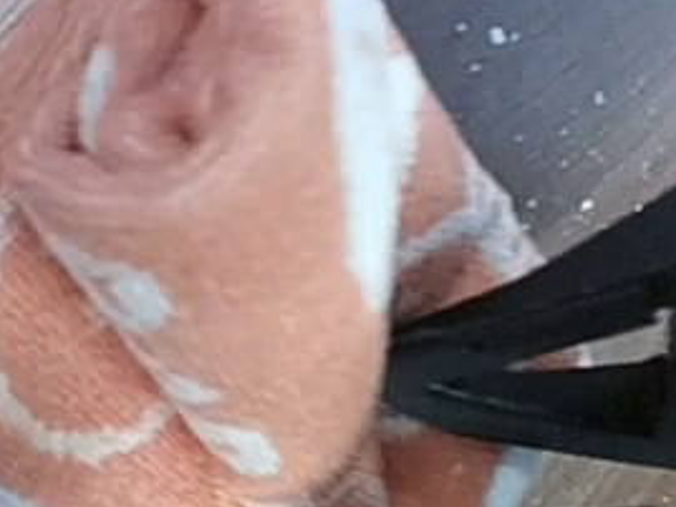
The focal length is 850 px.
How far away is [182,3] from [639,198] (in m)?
0.179

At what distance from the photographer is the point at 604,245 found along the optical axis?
0.432ft

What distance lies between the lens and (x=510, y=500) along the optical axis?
15.4 centimetres

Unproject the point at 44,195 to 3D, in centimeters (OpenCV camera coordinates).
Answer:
(-2.9, -0.6, 7.9)

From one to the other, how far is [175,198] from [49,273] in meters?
0.032

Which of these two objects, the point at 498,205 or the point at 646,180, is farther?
the point at 646,180

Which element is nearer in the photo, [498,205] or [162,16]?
[162,16]

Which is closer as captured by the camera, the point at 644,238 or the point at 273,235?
the point at 273,235

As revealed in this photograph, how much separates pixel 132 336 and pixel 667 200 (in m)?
0.088

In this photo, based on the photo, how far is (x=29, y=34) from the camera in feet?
0.338

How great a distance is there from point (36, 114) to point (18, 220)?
14mm

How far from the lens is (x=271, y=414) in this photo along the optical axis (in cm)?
10.2

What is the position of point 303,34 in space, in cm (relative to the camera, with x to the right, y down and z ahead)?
(-0.3, -2.2, 8.3)

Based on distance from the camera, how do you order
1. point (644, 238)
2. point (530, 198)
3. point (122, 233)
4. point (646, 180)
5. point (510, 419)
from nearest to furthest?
point (122, 233) < point (644, 238) < point (510, 419) < point (530, 198) < point (646, 180)

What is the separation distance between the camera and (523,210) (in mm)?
205

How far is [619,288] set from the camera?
127mm

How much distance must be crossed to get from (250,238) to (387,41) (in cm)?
5.4

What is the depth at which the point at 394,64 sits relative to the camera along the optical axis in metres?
0.125

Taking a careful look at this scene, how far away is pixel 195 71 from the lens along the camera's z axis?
0.087 meters

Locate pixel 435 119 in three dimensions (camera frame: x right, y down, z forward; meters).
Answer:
(0.016, -0.022, 0.139)

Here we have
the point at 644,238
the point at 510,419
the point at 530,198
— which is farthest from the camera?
the point at 530,198

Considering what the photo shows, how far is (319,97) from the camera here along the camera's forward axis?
3.33 inches
